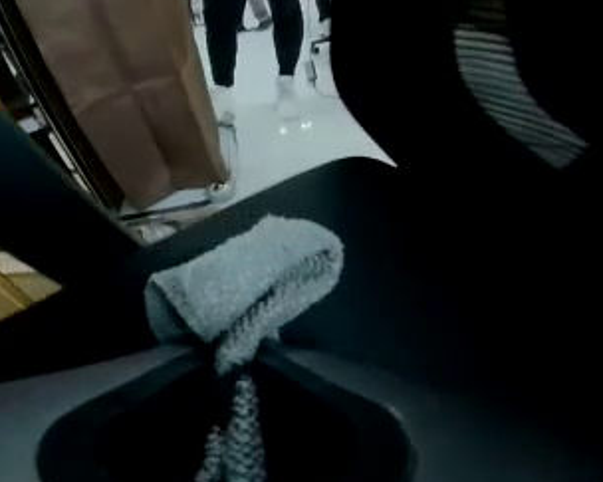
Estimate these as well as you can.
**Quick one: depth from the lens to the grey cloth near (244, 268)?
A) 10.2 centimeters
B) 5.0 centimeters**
A

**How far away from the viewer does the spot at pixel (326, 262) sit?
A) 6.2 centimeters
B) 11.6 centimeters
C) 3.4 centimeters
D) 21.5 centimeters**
B

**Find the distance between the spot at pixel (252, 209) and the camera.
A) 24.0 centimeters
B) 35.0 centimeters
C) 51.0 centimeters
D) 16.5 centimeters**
D

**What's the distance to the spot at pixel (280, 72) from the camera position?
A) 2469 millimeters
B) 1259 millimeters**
B

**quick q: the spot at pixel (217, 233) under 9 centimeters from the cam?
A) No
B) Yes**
A

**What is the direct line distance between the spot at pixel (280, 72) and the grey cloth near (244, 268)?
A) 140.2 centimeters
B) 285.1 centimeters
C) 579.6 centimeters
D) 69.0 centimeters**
A

